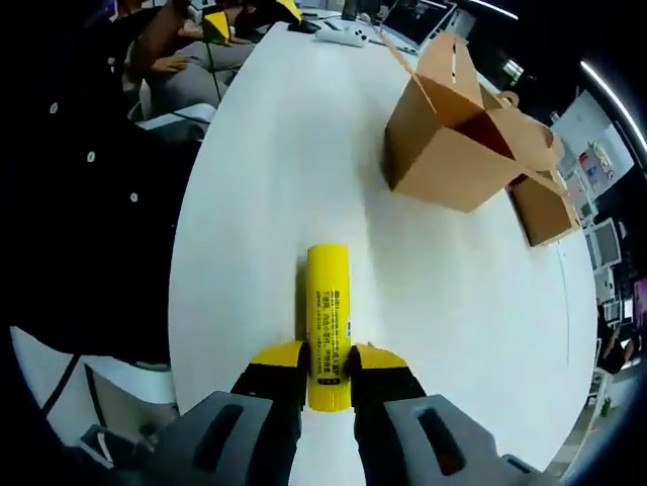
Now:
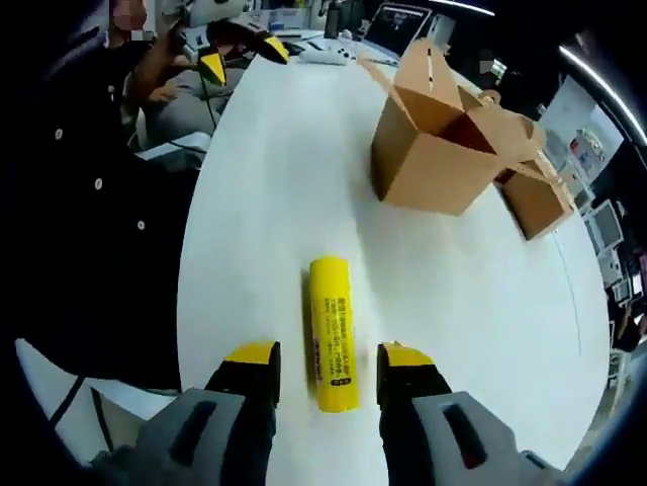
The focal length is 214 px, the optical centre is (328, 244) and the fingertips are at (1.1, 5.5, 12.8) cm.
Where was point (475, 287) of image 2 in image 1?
[478, 289]
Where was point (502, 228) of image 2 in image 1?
[510, 231]
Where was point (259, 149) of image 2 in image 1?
[265, 124]
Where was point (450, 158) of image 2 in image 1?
[468, 156]
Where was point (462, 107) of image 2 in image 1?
[482, 105]
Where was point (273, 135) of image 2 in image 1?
[282, 111]
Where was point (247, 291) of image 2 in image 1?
[242, 274]
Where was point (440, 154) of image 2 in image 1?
[459, 150]
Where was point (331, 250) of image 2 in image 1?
[333, 237]
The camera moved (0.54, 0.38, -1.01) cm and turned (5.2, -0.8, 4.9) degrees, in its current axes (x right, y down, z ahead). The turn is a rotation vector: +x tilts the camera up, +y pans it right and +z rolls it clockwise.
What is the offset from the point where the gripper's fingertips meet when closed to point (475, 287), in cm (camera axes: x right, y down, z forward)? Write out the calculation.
Match in image 1: (478, 289)
Lens distortion: too large to triangulate
Estimated depth ~ 16.7 cm
Right of the camera ~ 14.1 cm
Down from the camera ~ 4.1 cm
Offset = (right, down, depth) - fingertips = (14.1, 4.1, 16.7) - (1.1, 5.5, 12.8) = (13.0, -1.4, 3.9) cm
Would closing now pinch that exact spot? no
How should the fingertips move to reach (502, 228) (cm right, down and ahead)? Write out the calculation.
Match in image 1: (510, 231)
Lens distortion: too large to triangulate
Estimated depth ~ 21.1 cm
Right of the camera ~ 22.9 cm
Down from the camera ~ -2.1 cm
Offset = (right, down, depth) - fingertips = (22.9, -2.1, 21.1) - (1.1, 5.5, 12.8) = (21.8, -7.6, 8.3) cm
Would closing now pinch that exact spot? no
